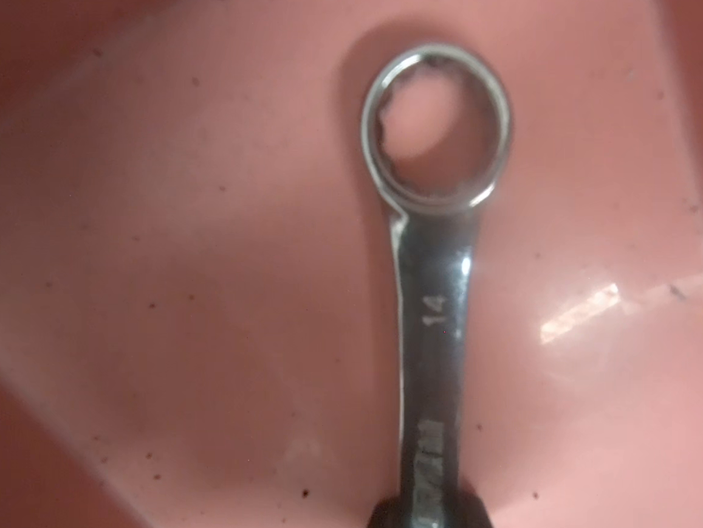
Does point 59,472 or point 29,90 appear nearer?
point 29,90

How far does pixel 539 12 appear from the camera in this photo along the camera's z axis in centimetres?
5.7

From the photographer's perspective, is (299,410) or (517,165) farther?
(299,410)

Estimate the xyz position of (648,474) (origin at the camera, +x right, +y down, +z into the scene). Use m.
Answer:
(0.065, 0.044, 0.078)

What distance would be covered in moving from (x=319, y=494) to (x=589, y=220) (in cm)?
7.9

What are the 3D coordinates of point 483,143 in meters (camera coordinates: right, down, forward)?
(0.022, -0.018, 0.064)

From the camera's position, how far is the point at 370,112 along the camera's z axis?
0.065 metres

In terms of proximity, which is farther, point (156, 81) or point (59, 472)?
point (59, 472)

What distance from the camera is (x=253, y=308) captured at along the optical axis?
81 mm

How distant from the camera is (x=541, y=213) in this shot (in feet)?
0.215

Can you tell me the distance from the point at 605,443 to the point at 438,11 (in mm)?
84

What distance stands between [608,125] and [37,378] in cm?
11.7

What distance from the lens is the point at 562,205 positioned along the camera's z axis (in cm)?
6.5

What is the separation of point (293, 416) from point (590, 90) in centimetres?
7.9

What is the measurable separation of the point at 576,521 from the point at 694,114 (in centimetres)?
8.4

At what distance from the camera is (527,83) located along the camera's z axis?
60mm

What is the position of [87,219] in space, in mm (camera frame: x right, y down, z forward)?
(-44, -7, 81)

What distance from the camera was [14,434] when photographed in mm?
93

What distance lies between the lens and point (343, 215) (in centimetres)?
7.2

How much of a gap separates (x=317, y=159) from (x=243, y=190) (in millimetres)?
14

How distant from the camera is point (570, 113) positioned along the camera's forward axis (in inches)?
2.36
